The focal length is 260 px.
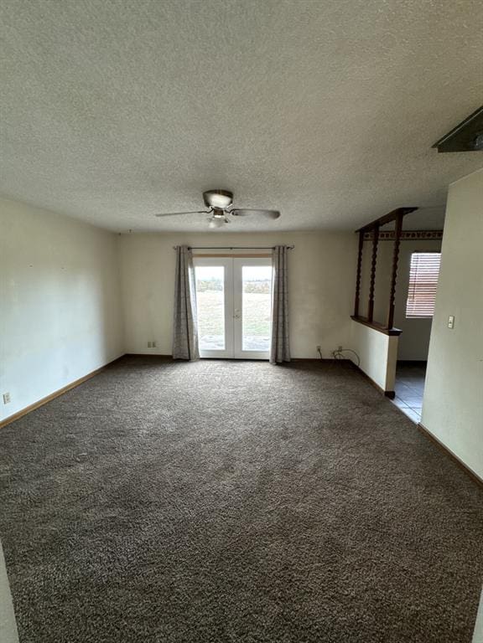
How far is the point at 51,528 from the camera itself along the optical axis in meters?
1.59

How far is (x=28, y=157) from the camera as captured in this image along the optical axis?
183cm

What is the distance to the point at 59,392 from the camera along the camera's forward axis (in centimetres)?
344

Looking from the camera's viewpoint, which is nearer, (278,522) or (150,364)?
(278,522)

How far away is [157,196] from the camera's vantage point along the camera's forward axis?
2646mm

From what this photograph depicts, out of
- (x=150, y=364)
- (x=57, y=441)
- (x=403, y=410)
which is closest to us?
(x=57, y=441)

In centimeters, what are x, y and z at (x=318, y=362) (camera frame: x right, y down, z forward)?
(141, 75, 476)

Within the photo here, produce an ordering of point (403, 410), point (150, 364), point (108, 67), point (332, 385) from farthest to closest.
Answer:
point (150, 364) → point (332, 385) → point (403, 410) → point (108, 67)

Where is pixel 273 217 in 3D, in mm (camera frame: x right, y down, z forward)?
(325, -1052, 2602)

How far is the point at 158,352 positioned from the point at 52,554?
12.3 feet

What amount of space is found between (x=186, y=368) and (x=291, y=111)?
3.83 m

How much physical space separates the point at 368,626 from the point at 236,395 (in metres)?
2.40

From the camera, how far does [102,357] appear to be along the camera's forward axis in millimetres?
4402

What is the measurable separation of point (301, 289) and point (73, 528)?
13.7ft

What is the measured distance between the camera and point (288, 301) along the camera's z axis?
466 cm

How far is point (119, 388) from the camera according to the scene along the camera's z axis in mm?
3652

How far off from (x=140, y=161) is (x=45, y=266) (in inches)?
86.9

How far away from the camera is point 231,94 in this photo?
123 cm

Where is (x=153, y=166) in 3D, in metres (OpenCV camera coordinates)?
(-0.68, -1.19, 1.98)

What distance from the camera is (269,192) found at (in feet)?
8.50

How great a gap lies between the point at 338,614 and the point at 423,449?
170 centimetres

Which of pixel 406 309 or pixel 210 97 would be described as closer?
pixel 210 97
